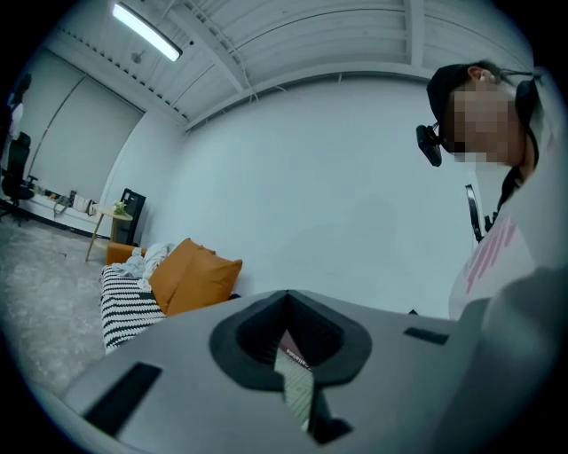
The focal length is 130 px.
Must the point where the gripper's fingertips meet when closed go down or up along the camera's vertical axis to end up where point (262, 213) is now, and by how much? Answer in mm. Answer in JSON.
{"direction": "up", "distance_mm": 129}

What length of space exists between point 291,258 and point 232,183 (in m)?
0.740

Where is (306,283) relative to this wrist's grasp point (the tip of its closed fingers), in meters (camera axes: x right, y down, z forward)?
(0.097, 0.215, 0.478)

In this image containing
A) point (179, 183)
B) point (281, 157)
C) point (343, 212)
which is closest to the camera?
point (343, 212)

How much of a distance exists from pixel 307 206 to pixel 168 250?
1228mm

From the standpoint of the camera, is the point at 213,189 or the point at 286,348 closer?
the point at 286,348

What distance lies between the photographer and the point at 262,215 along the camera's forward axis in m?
0.783

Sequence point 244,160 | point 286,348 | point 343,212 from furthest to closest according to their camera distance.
point 244,160, point 343,212, point 286,348

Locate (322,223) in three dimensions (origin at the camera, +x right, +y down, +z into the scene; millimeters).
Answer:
(186, -14, 631)

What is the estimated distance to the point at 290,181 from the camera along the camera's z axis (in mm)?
767

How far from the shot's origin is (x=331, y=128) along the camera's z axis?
75.2cm

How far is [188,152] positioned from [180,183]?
652 mm

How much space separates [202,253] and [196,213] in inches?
22.67

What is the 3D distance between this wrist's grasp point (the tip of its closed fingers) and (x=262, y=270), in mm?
626

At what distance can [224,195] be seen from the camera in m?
0.981

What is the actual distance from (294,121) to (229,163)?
2.173ft

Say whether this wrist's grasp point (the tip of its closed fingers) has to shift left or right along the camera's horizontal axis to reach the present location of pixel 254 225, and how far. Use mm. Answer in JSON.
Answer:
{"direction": "left", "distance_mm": 188}

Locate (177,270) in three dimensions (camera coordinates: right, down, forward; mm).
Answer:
(-660, 279, 670)

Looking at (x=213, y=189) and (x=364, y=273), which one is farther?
(x=213, y=189)

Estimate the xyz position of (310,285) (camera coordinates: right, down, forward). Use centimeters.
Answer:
(12.0, 27.4, 57.9)

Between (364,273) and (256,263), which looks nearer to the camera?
(364,273)

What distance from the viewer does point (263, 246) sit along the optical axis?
2.394 ft

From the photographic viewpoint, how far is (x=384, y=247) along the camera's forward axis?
1.606 feet

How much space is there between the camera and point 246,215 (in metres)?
0.837

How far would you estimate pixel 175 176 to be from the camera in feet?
5.447

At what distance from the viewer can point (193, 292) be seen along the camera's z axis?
545mm

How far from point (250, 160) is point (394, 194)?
0.973m
